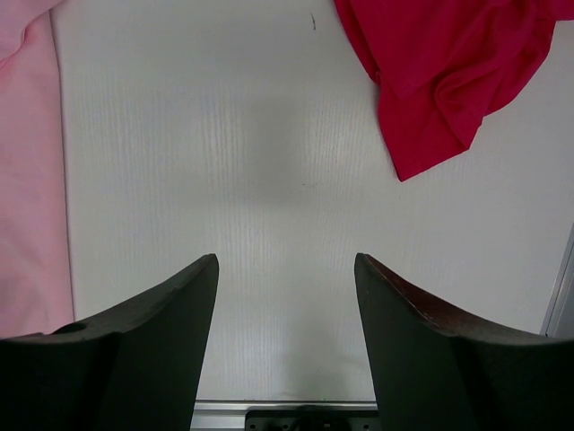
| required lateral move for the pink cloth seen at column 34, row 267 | left |
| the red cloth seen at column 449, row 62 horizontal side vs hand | right |
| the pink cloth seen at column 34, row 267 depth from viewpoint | 35.6 cm |
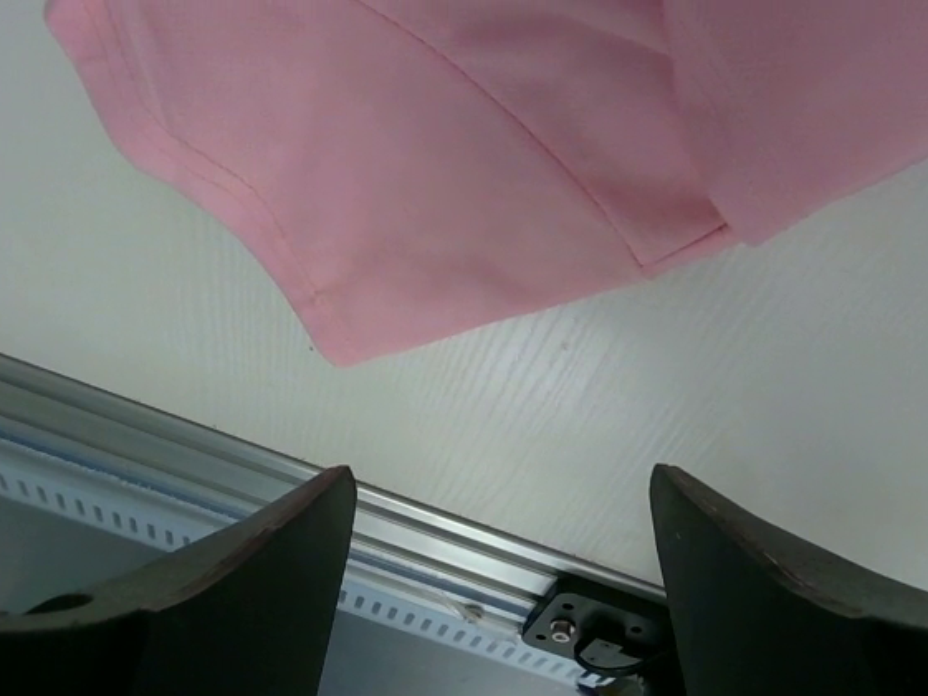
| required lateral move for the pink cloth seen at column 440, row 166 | left |
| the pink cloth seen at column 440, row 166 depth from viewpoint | 19.8 cm |
